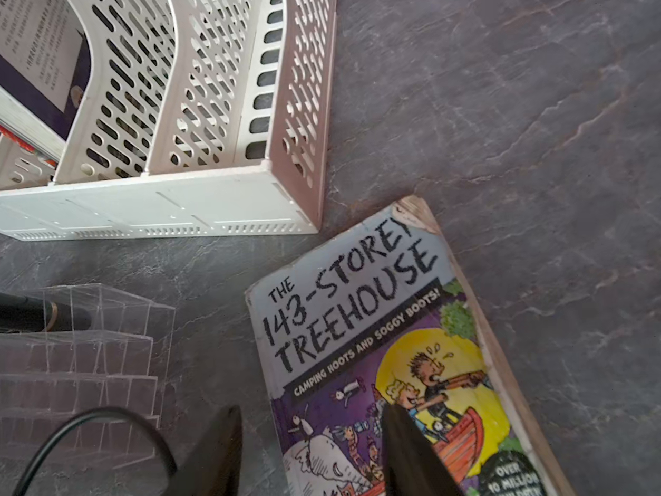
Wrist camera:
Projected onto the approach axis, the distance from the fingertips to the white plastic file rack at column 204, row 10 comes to 24.3 cm.
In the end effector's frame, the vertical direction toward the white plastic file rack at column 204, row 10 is up.
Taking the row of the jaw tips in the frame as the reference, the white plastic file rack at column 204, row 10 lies above it.
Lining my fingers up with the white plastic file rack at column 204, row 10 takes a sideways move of 7.8 cm to the left.
